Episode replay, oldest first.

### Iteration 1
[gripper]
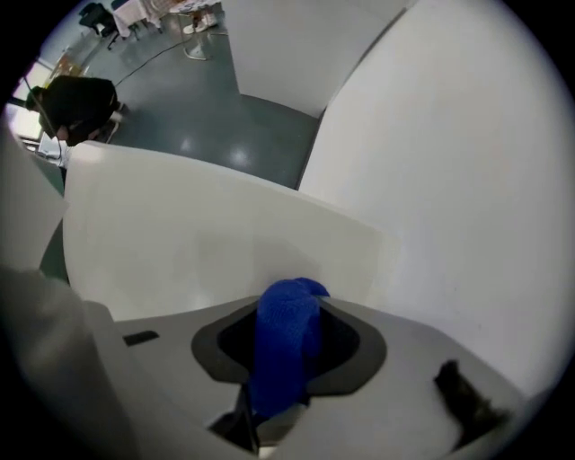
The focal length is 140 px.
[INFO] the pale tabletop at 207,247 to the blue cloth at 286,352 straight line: 9.0 cm
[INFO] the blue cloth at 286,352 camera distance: 5.9 cm

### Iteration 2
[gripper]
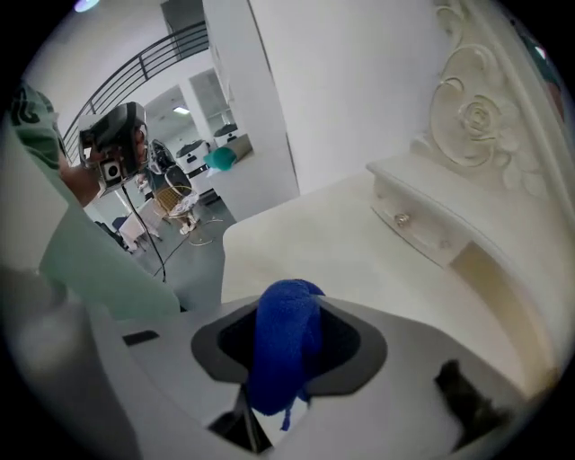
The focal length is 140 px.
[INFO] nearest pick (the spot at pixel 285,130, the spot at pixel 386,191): the spot at pixel 386,191
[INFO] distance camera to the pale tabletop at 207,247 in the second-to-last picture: 9.5 cm

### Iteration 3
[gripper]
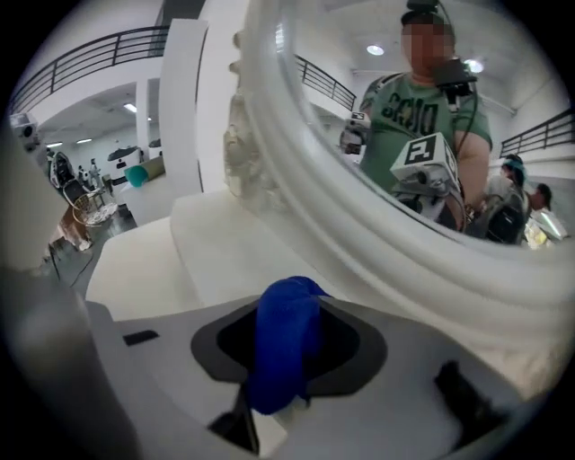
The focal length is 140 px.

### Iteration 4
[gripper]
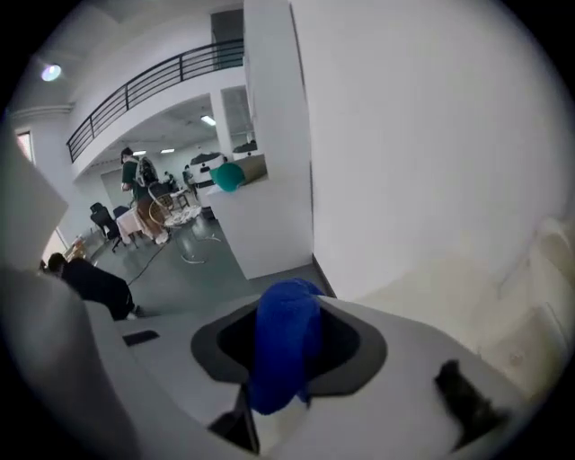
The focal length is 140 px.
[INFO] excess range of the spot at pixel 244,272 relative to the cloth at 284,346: 94.7 cm
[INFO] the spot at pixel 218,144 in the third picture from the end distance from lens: 181.7 cm
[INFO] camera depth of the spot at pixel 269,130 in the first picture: 74.3 cm
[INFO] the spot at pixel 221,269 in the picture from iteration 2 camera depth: 118.9 cm
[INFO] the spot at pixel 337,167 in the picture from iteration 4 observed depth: 50.0 cm
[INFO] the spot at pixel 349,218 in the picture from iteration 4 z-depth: 51.0 cm
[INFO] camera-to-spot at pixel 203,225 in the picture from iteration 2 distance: 180.5 cm
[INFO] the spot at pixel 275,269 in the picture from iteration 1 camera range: 10.8 cm
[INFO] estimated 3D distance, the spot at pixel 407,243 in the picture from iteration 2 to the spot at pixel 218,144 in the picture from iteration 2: 251.4 cm
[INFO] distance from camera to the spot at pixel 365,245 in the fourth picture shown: 44.2 cm
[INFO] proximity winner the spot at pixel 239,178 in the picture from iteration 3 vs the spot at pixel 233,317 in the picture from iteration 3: the spot at pixel 233,317 in the picture from iteration 3
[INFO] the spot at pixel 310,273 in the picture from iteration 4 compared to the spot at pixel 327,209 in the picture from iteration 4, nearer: the spot at pixel 327,209 in the picture from iteration 4
